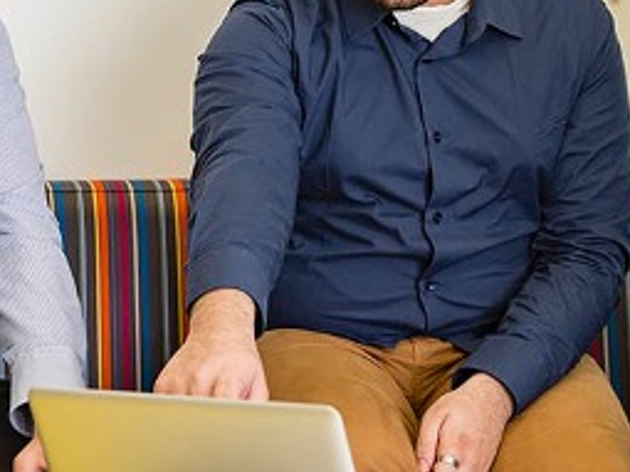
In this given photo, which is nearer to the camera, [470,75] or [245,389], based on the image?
[245,389]

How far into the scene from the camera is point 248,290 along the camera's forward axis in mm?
2323

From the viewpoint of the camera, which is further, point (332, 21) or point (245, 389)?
point (332, 21)

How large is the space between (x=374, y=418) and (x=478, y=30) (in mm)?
581

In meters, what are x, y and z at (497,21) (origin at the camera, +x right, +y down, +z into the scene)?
(0.24, -0.28, 2.64)

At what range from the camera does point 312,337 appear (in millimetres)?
2581

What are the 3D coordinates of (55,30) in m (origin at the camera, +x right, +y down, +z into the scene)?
(-0.39, -0.31, 3.02)

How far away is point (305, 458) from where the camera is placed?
164 cm

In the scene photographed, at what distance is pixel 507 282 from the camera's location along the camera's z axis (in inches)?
104

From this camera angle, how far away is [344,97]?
8.64 ft

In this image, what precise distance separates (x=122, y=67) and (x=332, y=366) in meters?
0.78

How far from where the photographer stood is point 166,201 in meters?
2.88

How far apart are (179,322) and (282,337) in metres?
0.34

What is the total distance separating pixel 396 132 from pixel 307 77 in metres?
0.14

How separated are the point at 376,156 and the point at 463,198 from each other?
128 mm

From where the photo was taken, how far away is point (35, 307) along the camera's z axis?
8.07ft

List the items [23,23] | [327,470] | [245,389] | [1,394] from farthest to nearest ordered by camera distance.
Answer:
[23,23] > [1,394] > [245,389] > [327,470]

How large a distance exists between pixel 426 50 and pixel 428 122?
0.10m

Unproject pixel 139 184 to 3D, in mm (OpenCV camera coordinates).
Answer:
(-251, -75, 2904)

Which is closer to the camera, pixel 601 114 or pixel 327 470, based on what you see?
pixel 327 470

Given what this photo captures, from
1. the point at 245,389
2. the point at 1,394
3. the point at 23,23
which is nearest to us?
the point at 245,389

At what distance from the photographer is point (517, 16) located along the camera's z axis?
2.68 m

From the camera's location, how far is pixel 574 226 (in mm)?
2638
